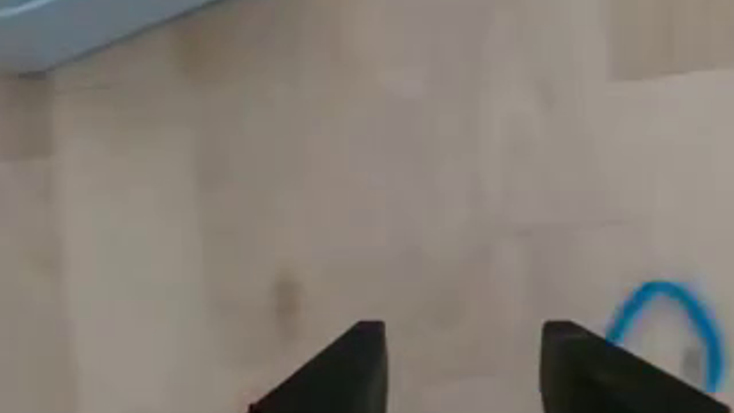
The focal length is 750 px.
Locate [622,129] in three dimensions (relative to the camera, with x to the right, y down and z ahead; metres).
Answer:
(0.083, -0.025, 0.240)

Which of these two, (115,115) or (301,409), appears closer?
(301,409)

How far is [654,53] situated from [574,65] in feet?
0.09

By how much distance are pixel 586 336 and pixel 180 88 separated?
0.617 feet

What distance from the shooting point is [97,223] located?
0.25 m

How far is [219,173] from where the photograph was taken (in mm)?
249

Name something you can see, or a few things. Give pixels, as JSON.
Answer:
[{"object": "small blue band", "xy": [664, 322]}]

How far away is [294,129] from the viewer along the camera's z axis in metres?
0.25

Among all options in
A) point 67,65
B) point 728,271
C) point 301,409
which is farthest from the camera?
point 67,65

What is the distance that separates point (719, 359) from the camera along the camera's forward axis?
9.15 inches

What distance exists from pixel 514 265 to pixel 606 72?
0.230 feet

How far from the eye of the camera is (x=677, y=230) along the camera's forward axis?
0.24m

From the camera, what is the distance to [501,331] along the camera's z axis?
238 millimetres

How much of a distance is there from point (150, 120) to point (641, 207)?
165mm

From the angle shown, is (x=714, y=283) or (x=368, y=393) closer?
(x=368, y=393)

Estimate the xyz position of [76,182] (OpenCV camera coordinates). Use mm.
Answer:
(-97, -8, 253)

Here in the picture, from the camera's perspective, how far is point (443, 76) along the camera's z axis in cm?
24.6

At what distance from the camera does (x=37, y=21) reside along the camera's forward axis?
0.21 m
